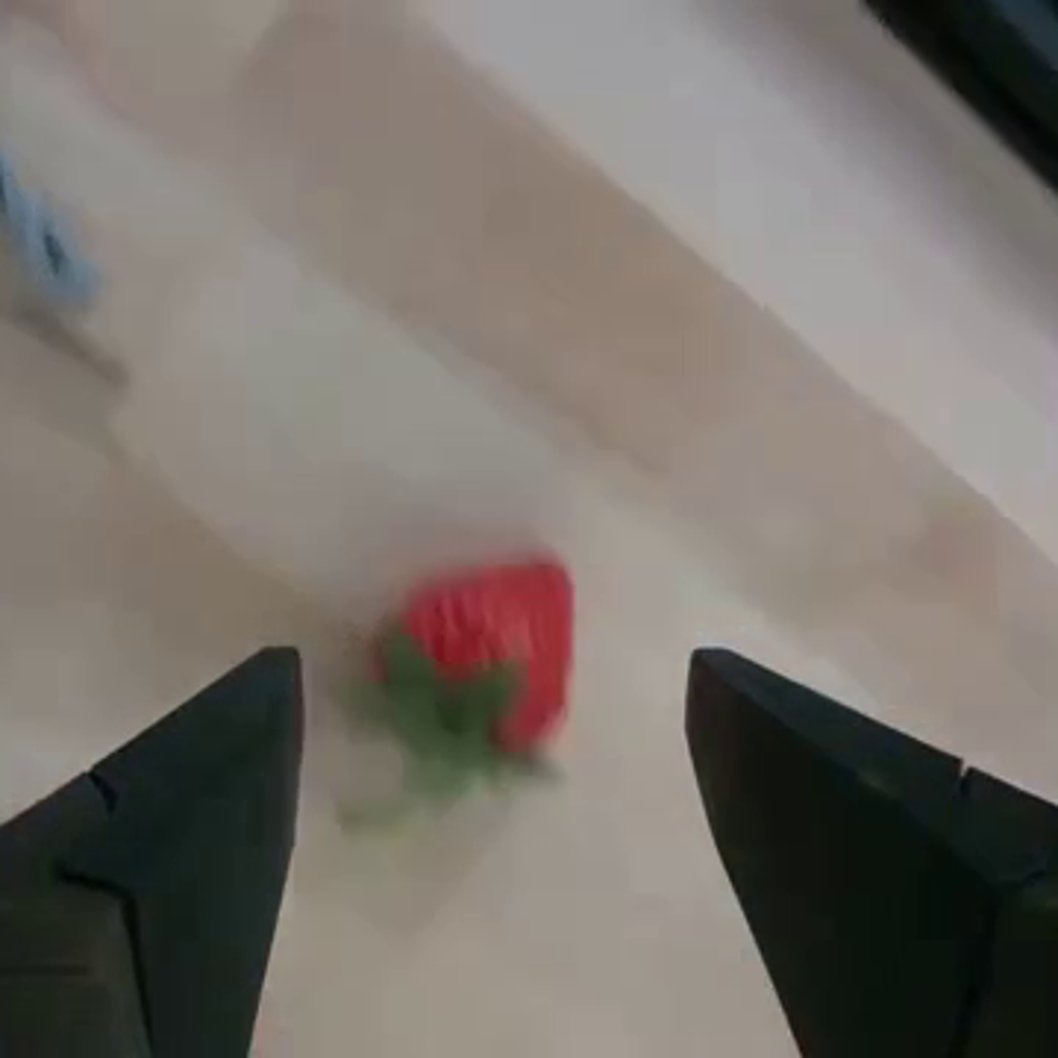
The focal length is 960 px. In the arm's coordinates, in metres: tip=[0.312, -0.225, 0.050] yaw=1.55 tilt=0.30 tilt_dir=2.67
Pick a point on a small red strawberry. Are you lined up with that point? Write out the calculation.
Small red strawberry: pixel (483, 659)
Spot straight below the gripper: (446, 605)
Error right in the picture ≈ 0.006 m
Error up in the picture ≈ -0.009 m
Picture right, in the arm's axes = (cos(yaw), sin(yaw)) = (cos(1.55), sin(1.55)) = (0.021, 1.000)
Picture up, in the arm's axes = (-sin(yaw), cos(yaw)) = (-1.000, 0.021)
Move = error right · picture right + error up · picture up = 0.006 · (0.021, 1.000) + (-0.009) · (-1.000, 0.021) = (0.009, 0.006) m
Goal = tip + move = (0.312, -0.225) + (0.009, 0.006) = (0.321, -0.219) m
Distance to move = √(0.009² + 0.006²) = 0.011 m
Lined up (within 0.02 m)? 0.011 < 0.02, so yes
